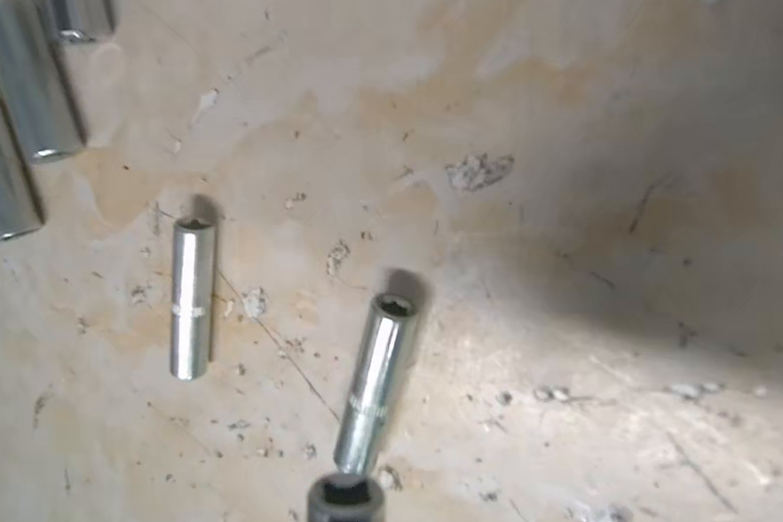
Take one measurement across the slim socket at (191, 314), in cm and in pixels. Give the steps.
Actual size ≈ 5.0 cm
Endpoints: (190, 379), (195, 217)
Apparent size = √((195 - 190)² + (379 - 217)²) = 162 px
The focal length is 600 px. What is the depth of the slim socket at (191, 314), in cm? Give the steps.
Depth = focal length × actual size / apparent size = 600 × 5.0 / 162 = 18.5 cm
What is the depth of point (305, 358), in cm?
16.8
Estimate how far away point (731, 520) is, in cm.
12.2
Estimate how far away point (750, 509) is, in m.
0.120
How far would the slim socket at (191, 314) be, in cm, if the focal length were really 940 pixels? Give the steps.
Depth = focal length × actual size / apparent size = 940 × 5.0 / 162 = 29.0 cm
